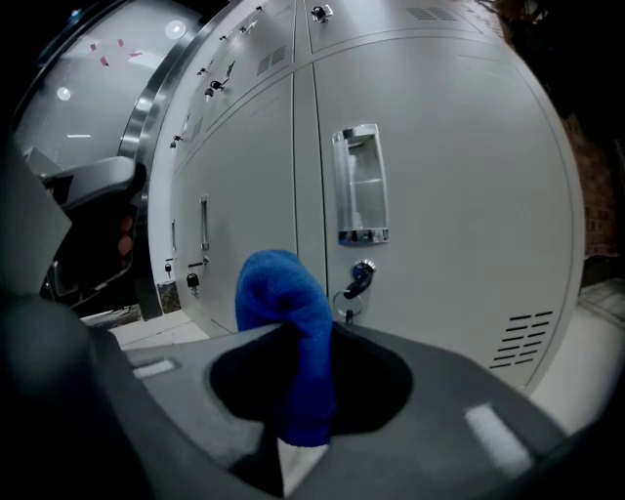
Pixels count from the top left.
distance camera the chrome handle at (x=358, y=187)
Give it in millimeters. 117 mm, roughly.
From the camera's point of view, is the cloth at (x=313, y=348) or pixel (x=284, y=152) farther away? That's pixel (x=284, y=152).
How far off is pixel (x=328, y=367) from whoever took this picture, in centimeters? 8.7 cm or so.
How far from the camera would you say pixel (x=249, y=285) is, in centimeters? Its depth is about 9.2 cm.
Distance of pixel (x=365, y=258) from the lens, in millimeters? The camera is 120 mm from pixel (x=365, y=258).
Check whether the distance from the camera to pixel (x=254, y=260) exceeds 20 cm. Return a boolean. False
